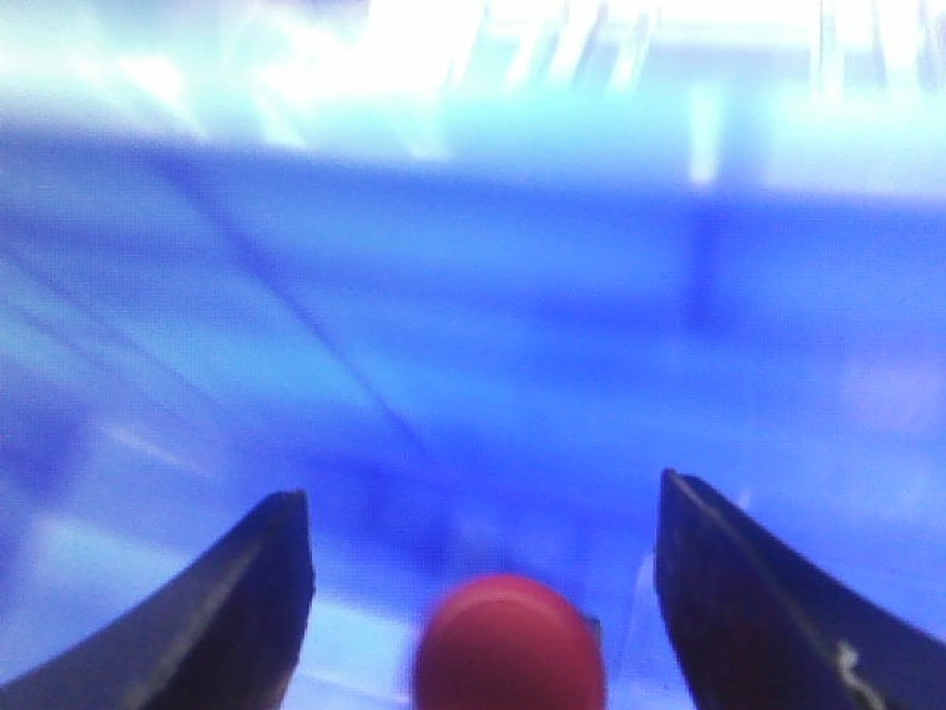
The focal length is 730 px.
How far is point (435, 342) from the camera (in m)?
0.139
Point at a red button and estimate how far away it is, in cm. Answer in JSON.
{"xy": [504, 647], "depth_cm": 14.6}
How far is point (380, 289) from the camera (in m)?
0.125
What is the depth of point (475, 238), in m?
0.103
